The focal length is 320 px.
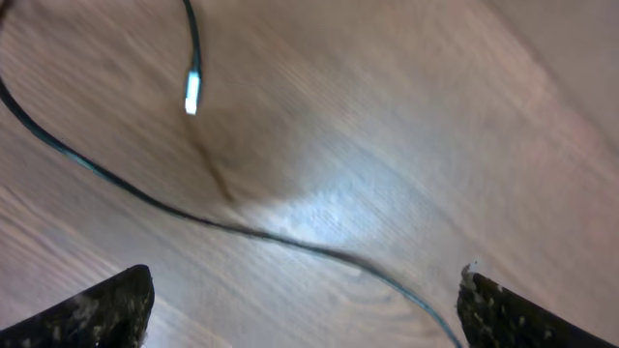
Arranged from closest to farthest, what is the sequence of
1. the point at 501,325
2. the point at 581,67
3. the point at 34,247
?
the point at 501,325 → the point at 34,247 → the point at 581,67

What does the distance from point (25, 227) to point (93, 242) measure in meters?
0.049

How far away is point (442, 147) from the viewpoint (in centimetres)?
28.8

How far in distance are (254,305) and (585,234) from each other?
34.0 centimetres

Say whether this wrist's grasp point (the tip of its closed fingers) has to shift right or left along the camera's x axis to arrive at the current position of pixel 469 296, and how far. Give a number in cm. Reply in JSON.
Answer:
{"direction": "right", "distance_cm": 4.7}

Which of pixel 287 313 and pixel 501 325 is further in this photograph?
pixel 287 313

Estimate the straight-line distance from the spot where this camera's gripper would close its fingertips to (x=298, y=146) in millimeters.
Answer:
181

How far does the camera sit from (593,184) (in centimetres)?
31.7

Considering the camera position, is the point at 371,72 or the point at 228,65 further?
the point at 371,72

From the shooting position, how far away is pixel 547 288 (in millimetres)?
319

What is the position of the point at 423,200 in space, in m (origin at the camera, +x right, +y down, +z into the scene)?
(0.104, 0.024, 0.289)

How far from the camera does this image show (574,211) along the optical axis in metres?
0.317

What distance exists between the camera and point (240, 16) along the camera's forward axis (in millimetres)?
251

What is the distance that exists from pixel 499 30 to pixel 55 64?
373 mm

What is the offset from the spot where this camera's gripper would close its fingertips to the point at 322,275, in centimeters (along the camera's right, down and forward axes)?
(1.2, 5.6, 18.4)

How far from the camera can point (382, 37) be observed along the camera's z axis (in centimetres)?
27.1

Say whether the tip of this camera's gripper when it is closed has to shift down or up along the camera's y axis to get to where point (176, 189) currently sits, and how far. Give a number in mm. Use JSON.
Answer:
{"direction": "up", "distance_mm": 21}

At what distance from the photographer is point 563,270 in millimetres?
320

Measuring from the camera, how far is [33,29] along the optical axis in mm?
229

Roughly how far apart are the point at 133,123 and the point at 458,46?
286mm

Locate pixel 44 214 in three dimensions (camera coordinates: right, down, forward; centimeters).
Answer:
(-20.5, 3.0, 24.0)

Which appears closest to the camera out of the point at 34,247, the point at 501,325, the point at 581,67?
the point at 501,325

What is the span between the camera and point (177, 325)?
26.2 centimetres

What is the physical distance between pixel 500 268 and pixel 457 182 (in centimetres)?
10.0

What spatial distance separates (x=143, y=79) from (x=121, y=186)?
85 millimetres

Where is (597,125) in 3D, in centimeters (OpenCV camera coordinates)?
(28.5, -4.9, 30.9)

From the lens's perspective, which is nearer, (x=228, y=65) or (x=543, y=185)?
(x=228, y=65)
